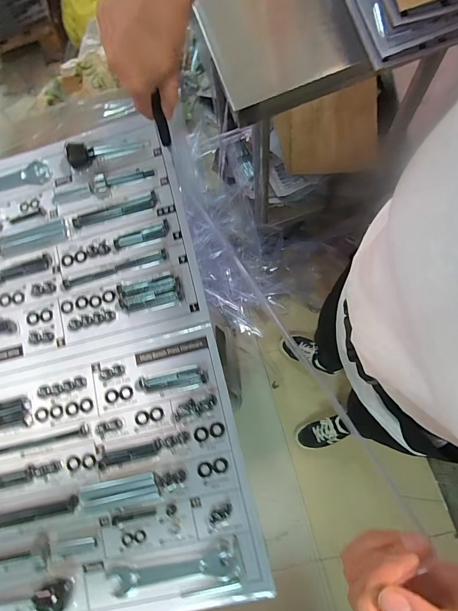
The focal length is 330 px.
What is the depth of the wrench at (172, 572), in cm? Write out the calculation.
Edge pixels: (106, 576), (237, 560)
Physical span parallel to the image plane ≈ 15.9 cm
Span in pixels = √((237 - 106)² + (576 - 560)²) = 132 px
Depth = focal length · physical span / span in pixels = 330 · 15.9 / 132 = 39.8 cm
